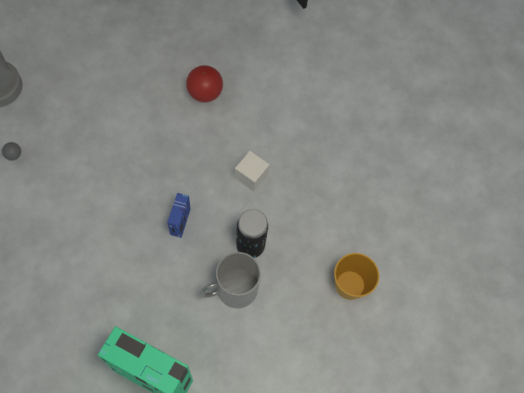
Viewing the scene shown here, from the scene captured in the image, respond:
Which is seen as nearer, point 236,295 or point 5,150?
point 236,295

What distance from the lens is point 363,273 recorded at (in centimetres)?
145.9

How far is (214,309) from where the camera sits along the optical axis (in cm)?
143.9

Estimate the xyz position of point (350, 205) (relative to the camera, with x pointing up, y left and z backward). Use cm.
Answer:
(-1.9, -19.4, -153.9)

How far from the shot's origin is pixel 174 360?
1.202 m

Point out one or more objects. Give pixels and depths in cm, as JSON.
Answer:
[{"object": "cup", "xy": [355, 276], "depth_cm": 147.5}, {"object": "cube", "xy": [251, 170], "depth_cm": 149.9}]

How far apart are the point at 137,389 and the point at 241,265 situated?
0.317m

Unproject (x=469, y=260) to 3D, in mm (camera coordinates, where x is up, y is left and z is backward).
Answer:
(-137, -444, -1504)

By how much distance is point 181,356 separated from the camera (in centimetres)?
140.0

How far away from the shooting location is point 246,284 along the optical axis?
1.457 metres

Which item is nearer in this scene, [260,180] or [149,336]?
[149,336]

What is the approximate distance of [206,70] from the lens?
156.1cm

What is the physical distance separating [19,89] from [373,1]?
34.42 inches

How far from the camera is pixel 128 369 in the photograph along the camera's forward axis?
119.3 cm

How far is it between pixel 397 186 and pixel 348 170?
114 millimetres

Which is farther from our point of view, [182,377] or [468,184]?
[468,184]

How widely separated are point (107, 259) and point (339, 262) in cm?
48.0

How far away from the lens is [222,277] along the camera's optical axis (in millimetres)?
1460
